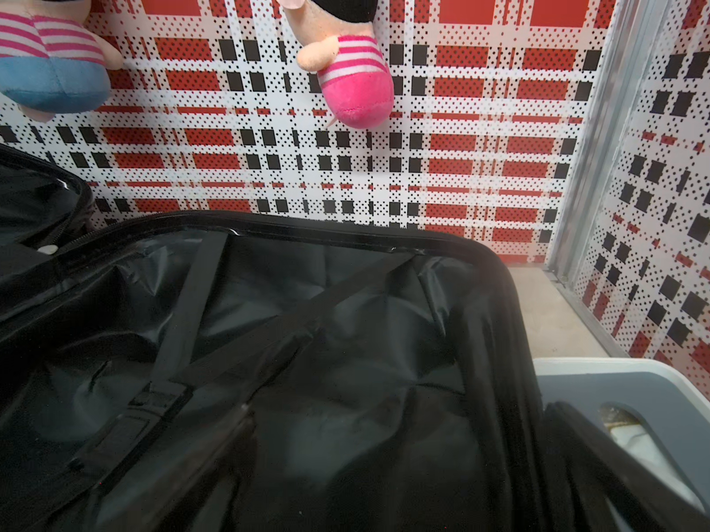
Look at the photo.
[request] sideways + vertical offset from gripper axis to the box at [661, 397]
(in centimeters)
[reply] Right by 20.5 centimeters, then down by 10.3 centimeters.
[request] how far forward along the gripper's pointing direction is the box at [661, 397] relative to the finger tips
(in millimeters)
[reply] ~103 millimeters.
